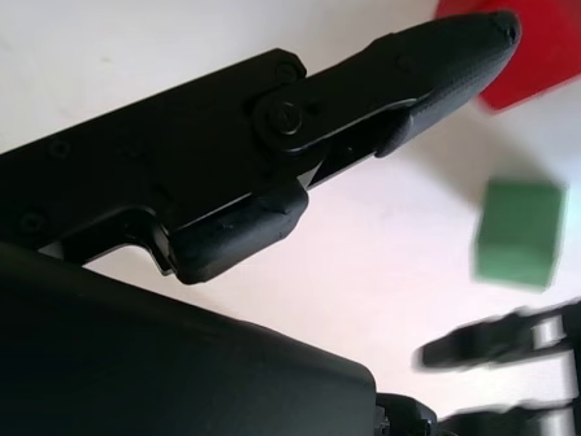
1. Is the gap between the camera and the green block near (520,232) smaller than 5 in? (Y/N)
N.
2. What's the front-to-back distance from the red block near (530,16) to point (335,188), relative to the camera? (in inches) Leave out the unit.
8.3
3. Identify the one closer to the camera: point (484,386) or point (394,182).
point (394,182)
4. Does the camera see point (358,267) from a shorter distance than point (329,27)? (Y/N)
N.
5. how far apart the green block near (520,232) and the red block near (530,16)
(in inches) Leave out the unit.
5.7
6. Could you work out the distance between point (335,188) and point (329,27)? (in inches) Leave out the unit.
5.4
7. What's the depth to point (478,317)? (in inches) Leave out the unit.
17.9
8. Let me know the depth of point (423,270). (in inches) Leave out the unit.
16.8
